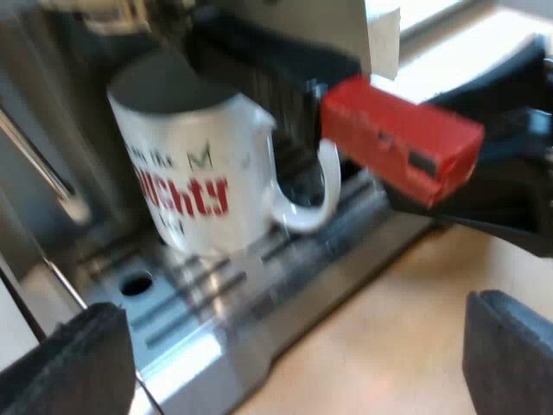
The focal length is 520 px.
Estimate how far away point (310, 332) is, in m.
0.34
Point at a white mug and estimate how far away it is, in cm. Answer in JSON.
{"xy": [199, 140], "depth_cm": 26.2}
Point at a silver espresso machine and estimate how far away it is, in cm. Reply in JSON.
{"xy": [212, 322], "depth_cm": 28.5}
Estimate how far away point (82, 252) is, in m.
0.33
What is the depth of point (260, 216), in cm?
31.3
